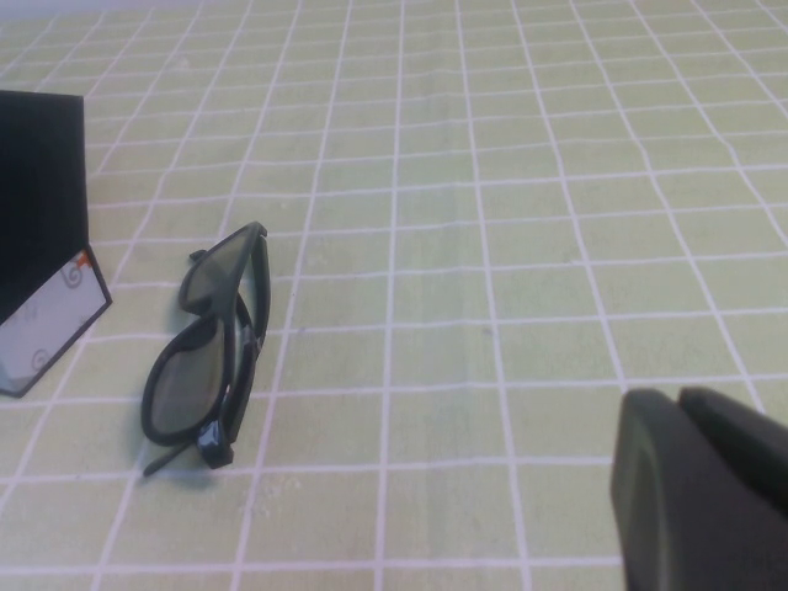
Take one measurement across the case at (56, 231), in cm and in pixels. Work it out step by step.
Actual size ≈ 12.4 cm
Edges: (56, 95), (56, 361)
Size in the image = 361 − 95 = 266 px
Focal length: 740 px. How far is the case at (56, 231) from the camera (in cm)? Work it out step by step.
Depth = focal length × actual size ÷ size in the image = 740 × 12.4 ÷ 266 = 34.5 cm
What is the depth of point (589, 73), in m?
0.568
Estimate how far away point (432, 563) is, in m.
0.266
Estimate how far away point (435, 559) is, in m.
0.268
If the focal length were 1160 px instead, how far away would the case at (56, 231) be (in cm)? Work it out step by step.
Depth = focal length × actual size ÷ size in the image = 1160 × 12.4 ÷ 266 = 54.1 cm
